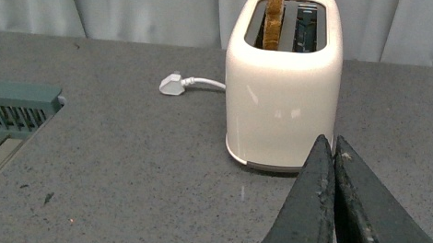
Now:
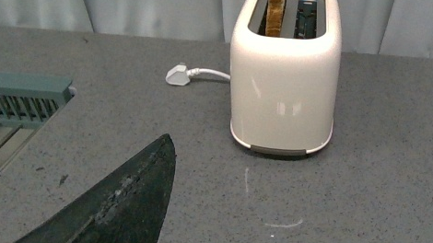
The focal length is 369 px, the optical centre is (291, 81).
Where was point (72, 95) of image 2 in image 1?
[61, 105]
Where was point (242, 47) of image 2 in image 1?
[238, 60]
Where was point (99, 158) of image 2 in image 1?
[88, 174]
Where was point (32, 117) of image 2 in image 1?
[20, 127]
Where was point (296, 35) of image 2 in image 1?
[295, 46]
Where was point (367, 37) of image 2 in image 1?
[368, 44]
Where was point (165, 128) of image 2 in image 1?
[157, 141]
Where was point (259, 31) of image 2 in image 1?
[256, 43]
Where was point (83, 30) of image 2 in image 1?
[75, 36]
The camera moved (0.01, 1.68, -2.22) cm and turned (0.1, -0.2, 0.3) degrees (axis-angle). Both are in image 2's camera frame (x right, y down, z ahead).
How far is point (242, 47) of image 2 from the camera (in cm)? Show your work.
Match in image 1: (238, 60)
Lens distortion: small
Without the rotation = (238, 60) rotated by (-0.1, 0.2, -0.3) degrees = (239, 61)
Disparity in y = 61 - 47 = 14 px
Pixels from centre = 61 - 81 = -20 px
Depth = (focal length * move down - pixels from centre * move ahead) / disparity = (369 * 1.68 - (-20) * (-2.22)) / 14 = (619.92 - 44.4) / 14 = 575.52 / 14 = 41.1 cm
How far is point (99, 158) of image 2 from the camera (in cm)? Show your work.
Match in image 1: (88, 174)
Lens distortion: small
Without the rotation = (88, 174) rotated by (-0.1, 0.2, -0.3) degrees = (90, 176)
Disparity in y = 176 - 158 = 18 px
Pixels from centre = 176 - 81 = 95 px
Depth = (focal length * move down - pixels from centre * move ahead) / disparity = (369 * 1.68 - 95 * (-2.22)) / 18 = (619.92 - (-210.9)) / 18 = 830.82 / 18 = 46.2 cm
